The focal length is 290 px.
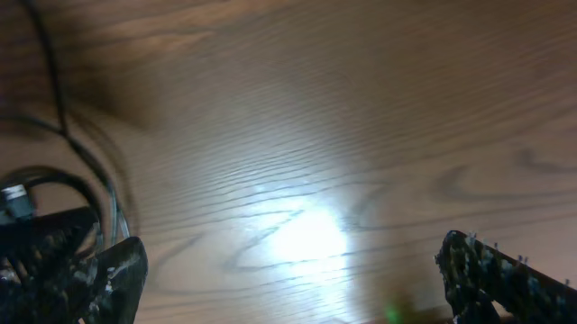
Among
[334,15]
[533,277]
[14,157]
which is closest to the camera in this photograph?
[533,277]

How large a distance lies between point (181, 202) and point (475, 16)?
0.311 metres

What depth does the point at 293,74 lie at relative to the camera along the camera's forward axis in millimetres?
254

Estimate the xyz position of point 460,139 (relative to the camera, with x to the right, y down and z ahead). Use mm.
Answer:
(161, -20, 268)

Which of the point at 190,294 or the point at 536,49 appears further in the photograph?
the point at 190,294

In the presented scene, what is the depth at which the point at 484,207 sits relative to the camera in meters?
0.289

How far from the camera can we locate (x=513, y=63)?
0.247 meters

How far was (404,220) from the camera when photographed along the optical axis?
0.295 m

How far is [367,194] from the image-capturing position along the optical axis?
11.31 inches

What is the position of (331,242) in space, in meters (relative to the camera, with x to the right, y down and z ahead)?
(0.047, 0.085, 0.305)

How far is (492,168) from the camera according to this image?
10.86 inches

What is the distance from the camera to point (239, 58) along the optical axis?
0.825ft

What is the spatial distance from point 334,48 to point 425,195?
0.167m

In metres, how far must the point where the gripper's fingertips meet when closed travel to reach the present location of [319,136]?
0.188

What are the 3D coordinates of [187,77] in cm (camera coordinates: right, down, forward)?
(-8.6, -7.3, 25.7)

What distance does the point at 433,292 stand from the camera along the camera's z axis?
32.1 cm

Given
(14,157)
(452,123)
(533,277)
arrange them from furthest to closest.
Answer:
(14,157) > (452,123) > (533,277)

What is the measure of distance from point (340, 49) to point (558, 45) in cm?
18.1

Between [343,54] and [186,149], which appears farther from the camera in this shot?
[186,149]

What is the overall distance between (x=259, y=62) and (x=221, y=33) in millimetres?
39

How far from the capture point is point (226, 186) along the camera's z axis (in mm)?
288

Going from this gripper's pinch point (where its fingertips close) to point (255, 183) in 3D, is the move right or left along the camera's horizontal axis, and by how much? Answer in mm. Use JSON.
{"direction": "left", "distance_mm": 29}

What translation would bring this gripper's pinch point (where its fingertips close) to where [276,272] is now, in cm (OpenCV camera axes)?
(-1.0, 8.7, 22.3)

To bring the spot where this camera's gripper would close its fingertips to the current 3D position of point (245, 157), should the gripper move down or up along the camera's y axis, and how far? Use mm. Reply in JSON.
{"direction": "up", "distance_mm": 37}

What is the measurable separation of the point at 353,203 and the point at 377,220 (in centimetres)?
3.1

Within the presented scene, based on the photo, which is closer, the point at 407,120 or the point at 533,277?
the point at 533,277

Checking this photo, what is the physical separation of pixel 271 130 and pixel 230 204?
0.088 metres
